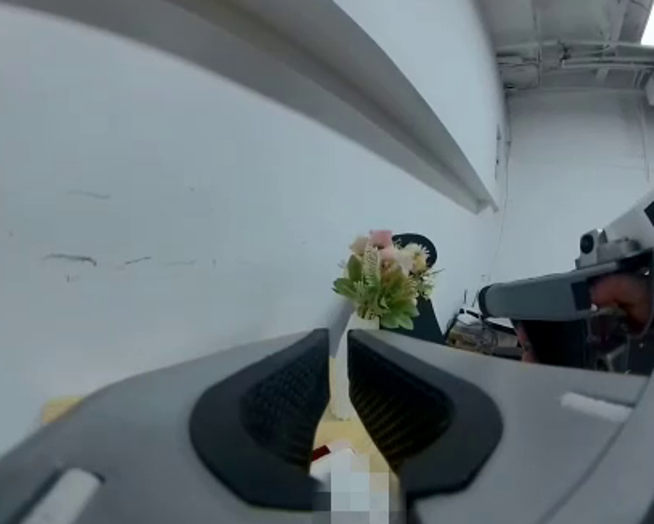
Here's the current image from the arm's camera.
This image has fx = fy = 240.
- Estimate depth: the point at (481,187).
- 1.600m
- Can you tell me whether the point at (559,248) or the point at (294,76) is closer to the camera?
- the point at (294,76)
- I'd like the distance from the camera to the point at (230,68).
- 0.351m
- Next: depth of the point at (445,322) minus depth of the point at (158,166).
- 1.639m
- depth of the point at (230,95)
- 0.372m
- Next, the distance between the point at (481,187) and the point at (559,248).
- 1.685m
